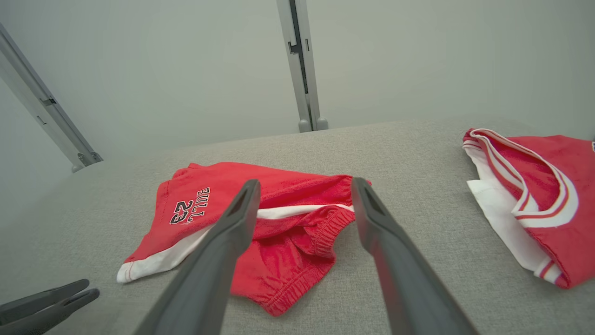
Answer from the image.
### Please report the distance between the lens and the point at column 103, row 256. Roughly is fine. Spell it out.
thirty centimetres

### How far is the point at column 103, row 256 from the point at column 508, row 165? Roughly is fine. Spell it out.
fifty-two centimetres

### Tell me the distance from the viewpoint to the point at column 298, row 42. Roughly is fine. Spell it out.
seventy-one centimetres

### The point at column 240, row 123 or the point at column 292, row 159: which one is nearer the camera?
the point at column 292, row 159

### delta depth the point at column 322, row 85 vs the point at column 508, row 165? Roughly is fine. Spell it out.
fifty-three centimetres

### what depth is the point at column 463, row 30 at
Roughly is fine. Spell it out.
sixty-three centimetres

